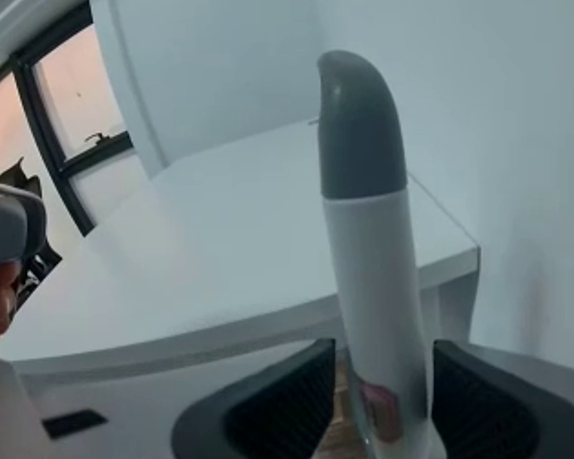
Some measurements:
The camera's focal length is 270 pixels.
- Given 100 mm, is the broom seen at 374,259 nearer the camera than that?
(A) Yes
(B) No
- A
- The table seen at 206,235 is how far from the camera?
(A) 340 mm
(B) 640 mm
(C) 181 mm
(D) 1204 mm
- A
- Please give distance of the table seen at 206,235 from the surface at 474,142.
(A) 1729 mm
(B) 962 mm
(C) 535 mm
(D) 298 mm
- D
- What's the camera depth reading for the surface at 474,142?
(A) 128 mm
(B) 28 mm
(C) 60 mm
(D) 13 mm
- A
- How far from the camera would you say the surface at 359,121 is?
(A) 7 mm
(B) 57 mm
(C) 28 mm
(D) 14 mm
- B
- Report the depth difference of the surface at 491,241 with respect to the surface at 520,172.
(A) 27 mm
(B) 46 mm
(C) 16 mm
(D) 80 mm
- B
